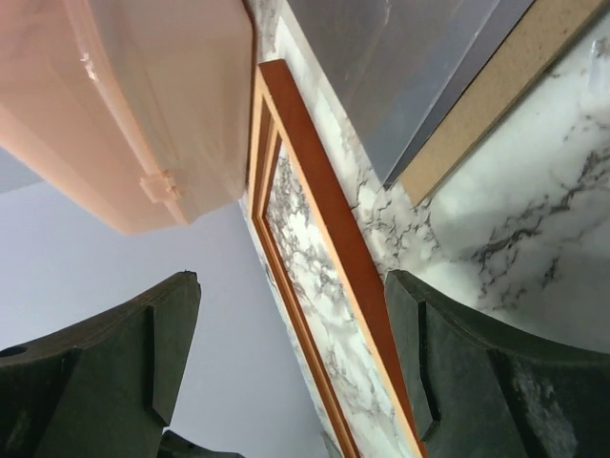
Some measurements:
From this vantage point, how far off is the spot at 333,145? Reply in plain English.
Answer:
I'd say 22.5 centimeters.
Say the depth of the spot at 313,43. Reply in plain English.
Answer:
It's about 19.2 centimeters away.
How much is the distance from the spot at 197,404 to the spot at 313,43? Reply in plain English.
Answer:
About 79.8 centimeters.
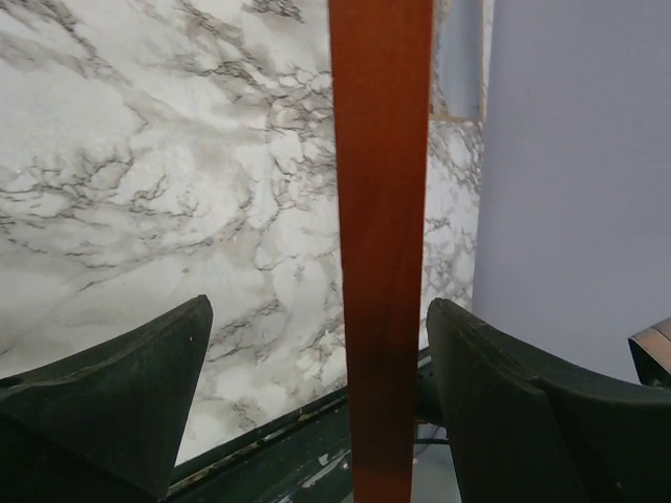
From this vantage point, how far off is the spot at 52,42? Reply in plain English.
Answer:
I'd say 22.2 centimeters.
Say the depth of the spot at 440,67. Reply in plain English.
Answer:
It's about 61.9 centimeters away.
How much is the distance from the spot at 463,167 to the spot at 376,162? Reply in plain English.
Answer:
About 71.5 centimeters.
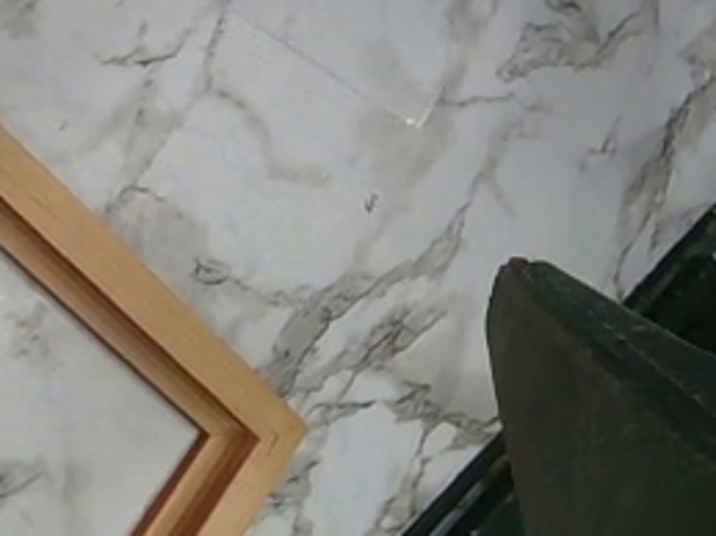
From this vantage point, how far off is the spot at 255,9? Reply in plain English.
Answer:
I'd say 34.4 centimeters.
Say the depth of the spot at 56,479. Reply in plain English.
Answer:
It's about 31.0 centimeters away.
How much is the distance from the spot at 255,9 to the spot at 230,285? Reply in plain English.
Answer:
About 8.9 centimeters.
